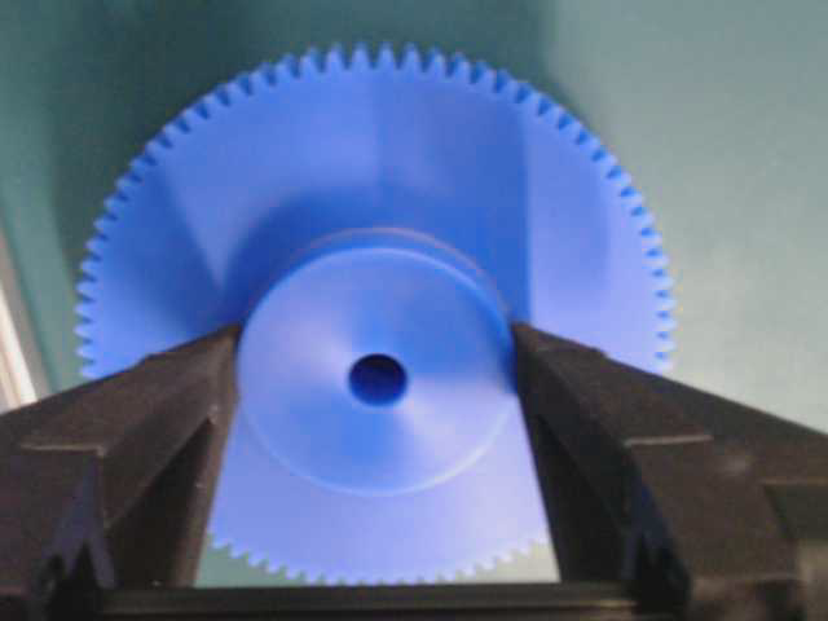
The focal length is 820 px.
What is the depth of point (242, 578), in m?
0.231
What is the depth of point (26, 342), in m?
0.191
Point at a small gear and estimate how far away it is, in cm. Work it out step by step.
Position in the image: (364, 207)
Edge pixels: (235, 424), (599, 145)
Size in the image = sqrt((599 - 235)**2 + (424 - 145)**2) = 459 px
True size ~ 8.8 cm
Distance = focal length * true size / size in the image = 820 * 8.8 / 459 = 15.7 cm
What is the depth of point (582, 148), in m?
0.153
